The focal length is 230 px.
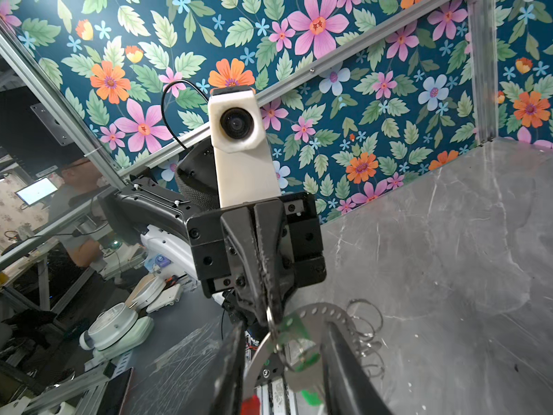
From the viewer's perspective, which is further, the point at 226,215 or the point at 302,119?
the point at 302,119

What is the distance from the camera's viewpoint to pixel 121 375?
0.612m

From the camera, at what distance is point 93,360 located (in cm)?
67.8

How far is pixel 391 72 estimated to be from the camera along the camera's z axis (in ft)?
2.027

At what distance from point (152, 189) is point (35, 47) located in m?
0.484

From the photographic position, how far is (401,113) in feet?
2.188

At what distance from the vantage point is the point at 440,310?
390 mm

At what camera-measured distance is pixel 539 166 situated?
51.0 centimetres

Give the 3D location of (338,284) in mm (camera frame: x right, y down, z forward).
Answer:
(142, 161, 526)

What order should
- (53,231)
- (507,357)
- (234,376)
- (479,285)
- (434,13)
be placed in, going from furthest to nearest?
1. (53,231)
2. (434,13)
3. (479,285)
4. (507,357)
5. (234,376)

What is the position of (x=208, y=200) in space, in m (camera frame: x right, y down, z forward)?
(-0.070, -0.007, 0.245)

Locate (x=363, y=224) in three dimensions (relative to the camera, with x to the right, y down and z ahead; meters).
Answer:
(0.240, 0.043, 0.636)

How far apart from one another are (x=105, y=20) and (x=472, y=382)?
35.83 inches

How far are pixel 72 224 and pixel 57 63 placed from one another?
418 mm

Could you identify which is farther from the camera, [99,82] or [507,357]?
[99,82]

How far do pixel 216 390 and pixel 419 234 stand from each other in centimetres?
57.2

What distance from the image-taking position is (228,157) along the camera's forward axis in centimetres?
17.3

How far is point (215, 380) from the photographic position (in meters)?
0.067

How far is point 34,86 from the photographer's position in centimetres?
53.4

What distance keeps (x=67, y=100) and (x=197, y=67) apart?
1.069 feet

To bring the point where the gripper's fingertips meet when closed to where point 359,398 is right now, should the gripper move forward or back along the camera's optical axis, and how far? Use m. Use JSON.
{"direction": "back", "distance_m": 0.039}

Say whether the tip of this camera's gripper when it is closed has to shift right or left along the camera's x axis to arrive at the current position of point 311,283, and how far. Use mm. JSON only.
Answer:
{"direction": "right", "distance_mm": 27}

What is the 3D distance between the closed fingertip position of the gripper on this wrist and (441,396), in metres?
0.364

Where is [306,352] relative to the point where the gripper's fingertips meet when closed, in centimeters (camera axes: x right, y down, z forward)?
(1.1, 1.0, 0.5)

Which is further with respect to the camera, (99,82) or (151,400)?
(99,82)

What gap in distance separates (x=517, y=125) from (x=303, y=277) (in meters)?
0.798

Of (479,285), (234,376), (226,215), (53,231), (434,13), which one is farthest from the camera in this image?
(53,231)
